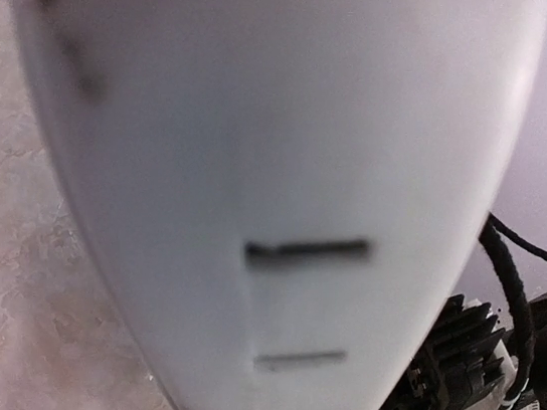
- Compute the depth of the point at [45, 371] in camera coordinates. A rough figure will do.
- 20 cm
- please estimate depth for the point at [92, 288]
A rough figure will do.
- 26 cm
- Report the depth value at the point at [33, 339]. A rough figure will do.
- 21 cm
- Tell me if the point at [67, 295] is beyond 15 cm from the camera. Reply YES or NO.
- YES
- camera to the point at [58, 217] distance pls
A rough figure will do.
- 26 cm
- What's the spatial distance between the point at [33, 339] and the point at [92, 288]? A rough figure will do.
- 7 cm
